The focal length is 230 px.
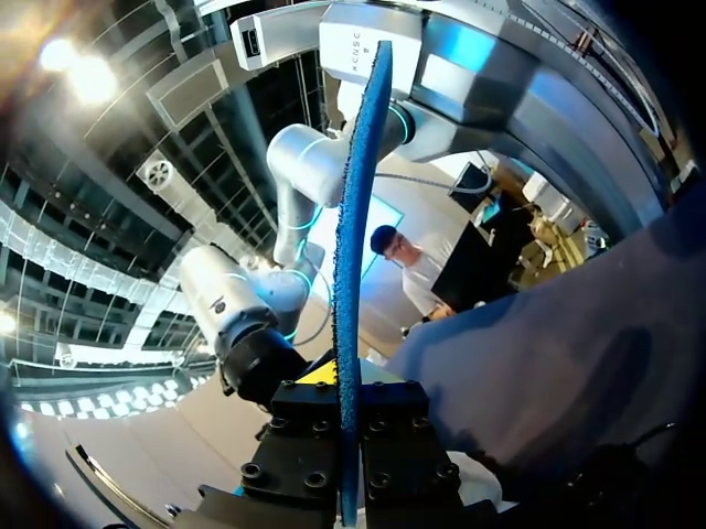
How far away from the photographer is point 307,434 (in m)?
0.062

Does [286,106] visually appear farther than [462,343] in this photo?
Yes

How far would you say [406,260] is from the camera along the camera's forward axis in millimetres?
1431

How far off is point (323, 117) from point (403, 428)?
23.520 feet

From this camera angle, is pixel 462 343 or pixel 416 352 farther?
pixel 416 352

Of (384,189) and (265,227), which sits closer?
(384,189)

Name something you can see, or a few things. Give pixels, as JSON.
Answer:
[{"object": "insole", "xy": [354, 255]}]

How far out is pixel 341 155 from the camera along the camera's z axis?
38.7 centimetres

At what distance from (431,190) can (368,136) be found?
272.7cm

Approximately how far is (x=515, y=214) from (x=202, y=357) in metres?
7.899

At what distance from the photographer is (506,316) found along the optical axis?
1.129ft

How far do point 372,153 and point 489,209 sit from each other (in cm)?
252.5

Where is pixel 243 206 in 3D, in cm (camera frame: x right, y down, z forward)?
(-309.5, -180.7, 600.2)

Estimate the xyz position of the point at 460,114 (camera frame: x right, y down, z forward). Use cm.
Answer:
(21.3, -30.4, 34.4)

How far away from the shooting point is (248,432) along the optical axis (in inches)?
73.32

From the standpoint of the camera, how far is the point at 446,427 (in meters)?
0.275

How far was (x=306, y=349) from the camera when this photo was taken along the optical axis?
2265 millimetres

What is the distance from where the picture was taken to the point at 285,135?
0.377 m
